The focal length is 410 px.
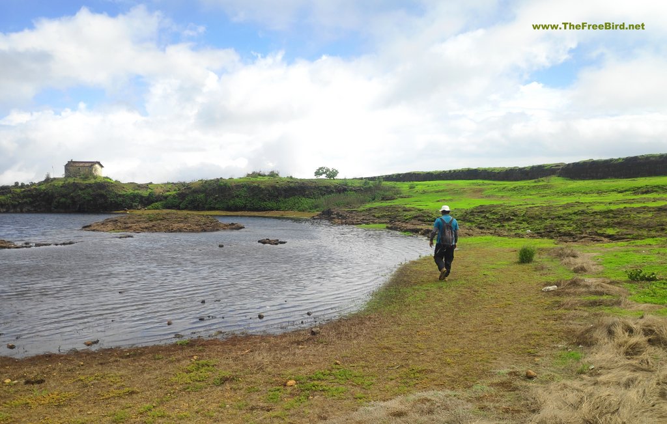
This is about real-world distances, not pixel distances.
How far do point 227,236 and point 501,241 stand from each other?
29.6 meters

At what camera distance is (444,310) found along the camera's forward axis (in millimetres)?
13000

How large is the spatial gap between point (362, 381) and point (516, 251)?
66.8 feet

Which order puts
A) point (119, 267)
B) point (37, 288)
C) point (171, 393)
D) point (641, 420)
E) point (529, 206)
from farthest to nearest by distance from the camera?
1. point (529, 206)
2. point (119, 267)
3. point (37, 288)
4. point (171, 393)
5. point (641, 420)

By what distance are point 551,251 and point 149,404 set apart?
21.3 m

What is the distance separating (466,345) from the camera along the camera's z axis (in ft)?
30.6

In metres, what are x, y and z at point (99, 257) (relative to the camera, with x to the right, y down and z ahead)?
(-16.77, 3.27, 29.09)

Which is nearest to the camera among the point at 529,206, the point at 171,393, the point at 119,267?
the point at 171,393

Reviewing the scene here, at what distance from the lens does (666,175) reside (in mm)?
73750

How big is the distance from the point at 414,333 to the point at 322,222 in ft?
196

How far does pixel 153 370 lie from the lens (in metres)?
8.97

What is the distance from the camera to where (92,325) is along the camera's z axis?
1315cm

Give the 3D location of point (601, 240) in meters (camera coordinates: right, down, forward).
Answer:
(18.80, 1.96, 28.42)

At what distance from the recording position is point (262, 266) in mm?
25297

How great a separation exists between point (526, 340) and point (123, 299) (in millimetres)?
14832

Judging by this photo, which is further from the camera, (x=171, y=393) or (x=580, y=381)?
(x=171, y=393)

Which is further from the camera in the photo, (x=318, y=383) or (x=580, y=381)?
(x=318, y=383)

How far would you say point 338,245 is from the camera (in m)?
37.1

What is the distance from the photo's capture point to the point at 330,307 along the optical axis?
15.2 meters

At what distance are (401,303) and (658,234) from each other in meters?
22.2

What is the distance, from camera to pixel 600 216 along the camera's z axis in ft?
120

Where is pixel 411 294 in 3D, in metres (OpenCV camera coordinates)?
(3.06, 3.23, 15.93)
